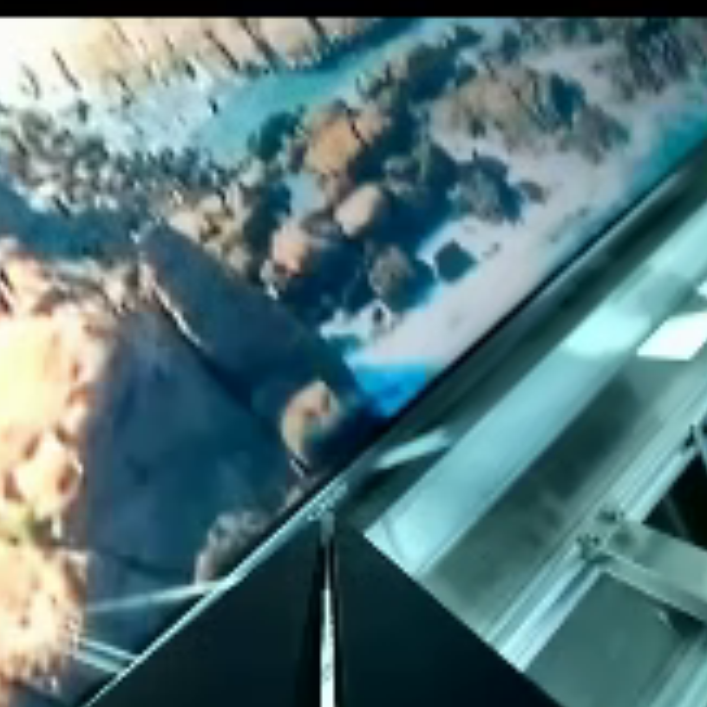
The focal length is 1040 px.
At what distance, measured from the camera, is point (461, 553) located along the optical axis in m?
0.537

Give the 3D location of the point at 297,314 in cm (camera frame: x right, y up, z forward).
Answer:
(-2.6, 1.8, 48.9)

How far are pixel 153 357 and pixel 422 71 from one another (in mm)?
222

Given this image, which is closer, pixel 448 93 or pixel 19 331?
pixel 19 331

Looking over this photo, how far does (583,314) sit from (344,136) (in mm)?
192

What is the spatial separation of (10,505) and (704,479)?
1.410 feet

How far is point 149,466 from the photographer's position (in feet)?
1.430

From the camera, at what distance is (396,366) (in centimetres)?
53.1

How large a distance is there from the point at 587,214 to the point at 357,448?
0.230 metres

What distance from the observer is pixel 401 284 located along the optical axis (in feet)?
1.748

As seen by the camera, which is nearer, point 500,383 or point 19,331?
point 19,331

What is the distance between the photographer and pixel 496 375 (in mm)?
578

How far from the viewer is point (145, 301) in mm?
439

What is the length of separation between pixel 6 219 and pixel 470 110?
0.893 ft

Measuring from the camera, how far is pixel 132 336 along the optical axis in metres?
0.433

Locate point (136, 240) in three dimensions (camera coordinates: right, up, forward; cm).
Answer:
(-9.1, 4.7, 43.8)

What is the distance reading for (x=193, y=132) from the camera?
1.504ft

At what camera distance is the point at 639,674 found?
60.9 cm

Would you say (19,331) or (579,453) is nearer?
(19,331)

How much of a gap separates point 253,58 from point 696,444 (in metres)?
0.356

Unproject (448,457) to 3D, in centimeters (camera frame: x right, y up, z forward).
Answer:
(4.9, -5.4, 53.5)
